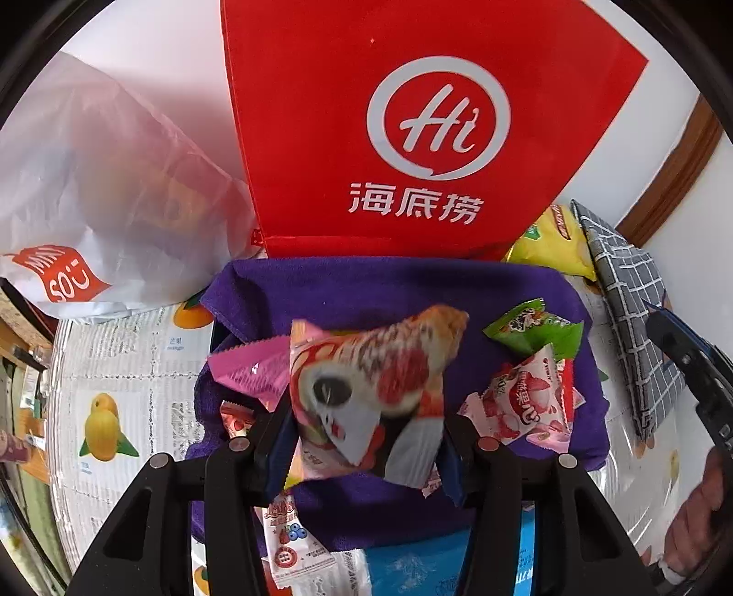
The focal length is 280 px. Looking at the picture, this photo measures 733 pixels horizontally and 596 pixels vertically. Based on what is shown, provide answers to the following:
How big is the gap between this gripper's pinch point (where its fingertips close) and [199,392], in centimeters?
10.4

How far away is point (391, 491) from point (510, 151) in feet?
0.794

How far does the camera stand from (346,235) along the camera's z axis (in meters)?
0.208

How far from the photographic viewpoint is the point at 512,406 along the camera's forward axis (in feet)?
0.592

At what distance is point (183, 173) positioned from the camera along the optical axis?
149 mm

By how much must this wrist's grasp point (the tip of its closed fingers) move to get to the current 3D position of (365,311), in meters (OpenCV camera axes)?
(0.004, -0.040, 0.102)

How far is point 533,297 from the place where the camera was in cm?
25.1

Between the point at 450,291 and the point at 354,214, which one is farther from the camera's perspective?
the point at 450,291

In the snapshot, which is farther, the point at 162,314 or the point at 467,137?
the point at 162,314

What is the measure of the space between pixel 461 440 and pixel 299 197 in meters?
0.165

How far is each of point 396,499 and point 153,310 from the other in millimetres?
265

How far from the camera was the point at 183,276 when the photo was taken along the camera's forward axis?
188 millimetres

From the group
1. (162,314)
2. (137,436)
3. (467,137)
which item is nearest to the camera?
(467,137)

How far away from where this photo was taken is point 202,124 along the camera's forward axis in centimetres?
18.6

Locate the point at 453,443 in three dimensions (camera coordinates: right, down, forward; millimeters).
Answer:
(28, 38, 77)

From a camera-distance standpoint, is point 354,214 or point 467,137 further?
point 354,214

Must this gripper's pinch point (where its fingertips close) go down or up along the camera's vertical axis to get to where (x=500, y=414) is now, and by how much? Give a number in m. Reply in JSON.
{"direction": "down", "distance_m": 0.039}

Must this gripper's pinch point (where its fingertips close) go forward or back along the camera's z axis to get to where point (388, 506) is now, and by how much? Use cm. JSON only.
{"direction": "forward", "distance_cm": 3.6}

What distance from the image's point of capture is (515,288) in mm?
248

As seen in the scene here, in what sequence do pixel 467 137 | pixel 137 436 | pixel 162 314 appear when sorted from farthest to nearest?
1. pixel 162 314
2. pixel 137 436
3. pixel 467 137

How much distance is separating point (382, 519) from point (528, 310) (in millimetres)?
209

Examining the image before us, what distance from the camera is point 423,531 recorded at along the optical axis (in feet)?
0.453

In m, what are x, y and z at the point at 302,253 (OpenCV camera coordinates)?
(-0.047, -0.052, 0.217)

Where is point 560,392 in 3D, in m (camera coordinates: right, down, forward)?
(0.145, 0.054, 0.162)

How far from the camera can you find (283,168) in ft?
0.482

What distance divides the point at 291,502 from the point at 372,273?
0.177 metres

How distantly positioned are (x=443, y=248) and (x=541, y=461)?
18.7cm
